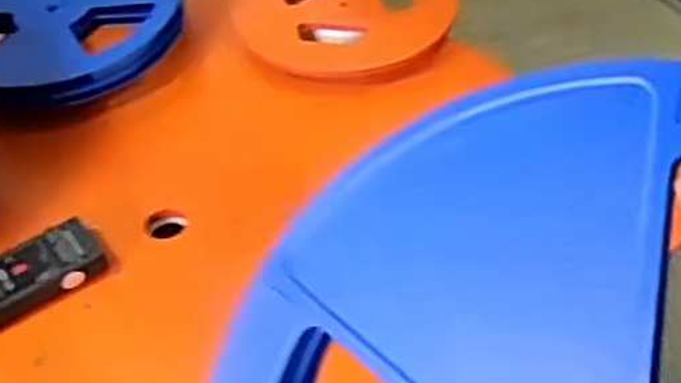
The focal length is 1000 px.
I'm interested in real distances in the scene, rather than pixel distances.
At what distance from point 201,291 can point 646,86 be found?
2.392 ft

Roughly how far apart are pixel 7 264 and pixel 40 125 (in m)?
0.254

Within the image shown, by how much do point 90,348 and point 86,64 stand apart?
1.249 feet

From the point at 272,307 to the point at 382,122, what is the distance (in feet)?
2.556

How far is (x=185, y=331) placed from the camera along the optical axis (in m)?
0.970

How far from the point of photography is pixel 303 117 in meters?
1.139

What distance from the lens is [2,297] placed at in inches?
37.16

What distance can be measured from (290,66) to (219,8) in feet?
0.564

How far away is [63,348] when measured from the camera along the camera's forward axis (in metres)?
0.925

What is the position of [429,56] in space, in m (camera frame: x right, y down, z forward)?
(0.104, -0.159, 1.183)

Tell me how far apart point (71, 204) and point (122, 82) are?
208mm

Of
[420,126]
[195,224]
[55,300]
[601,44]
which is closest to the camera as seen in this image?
[420,126]

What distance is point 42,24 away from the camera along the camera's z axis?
122.6 centimetres

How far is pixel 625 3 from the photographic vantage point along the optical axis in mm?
2123

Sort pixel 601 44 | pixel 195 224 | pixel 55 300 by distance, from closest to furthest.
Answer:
pixel 55 300, pixel 195 224, pixel 601 44

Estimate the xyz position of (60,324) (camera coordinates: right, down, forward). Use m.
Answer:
(-0.267, 0.128, 0.941)

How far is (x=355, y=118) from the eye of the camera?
114.8 cm

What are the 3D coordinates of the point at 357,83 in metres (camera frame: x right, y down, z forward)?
(0.019, -0.126, 1.167)

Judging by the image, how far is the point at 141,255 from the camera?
100.8 centimetres

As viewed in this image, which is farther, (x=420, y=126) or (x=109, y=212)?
(x=109, y=212)

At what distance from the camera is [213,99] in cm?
112.0

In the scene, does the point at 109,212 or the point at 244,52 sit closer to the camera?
the point at 109,212

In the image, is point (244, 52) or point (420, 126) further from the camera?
point (244, 52)
